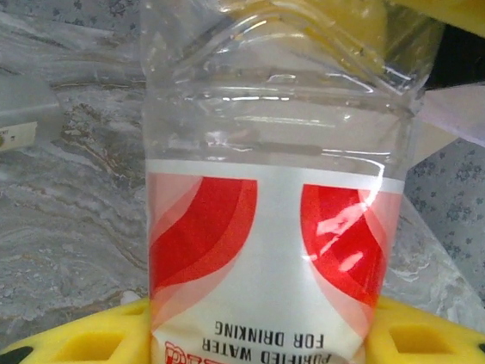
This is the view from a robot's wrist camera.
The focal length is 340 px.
1. Give the vector from the gripper fingertips to the white printed label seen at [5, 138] in cm, in the camera frame with x right, y down, z forward.
(-22.2, -7.7, 21.3)
2. If the gripper's fingertips are the origin and the axes are the camera's (x right, y down, z forward), what are the bottle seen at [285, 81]'s coordinates in cm?
(0.5, -5.2, -3.6)
